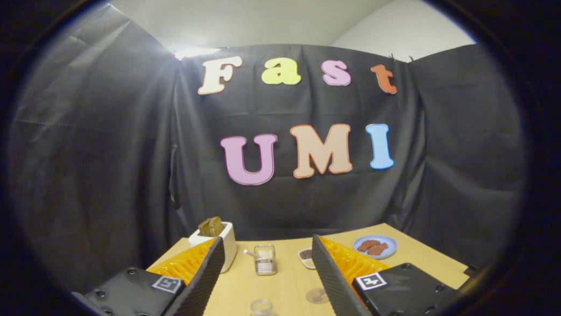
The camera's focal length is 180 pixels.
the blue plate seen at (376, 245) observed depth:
0.571 m
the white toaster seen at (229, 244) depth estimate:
0.552 m
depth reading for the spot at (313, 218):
0.914 m
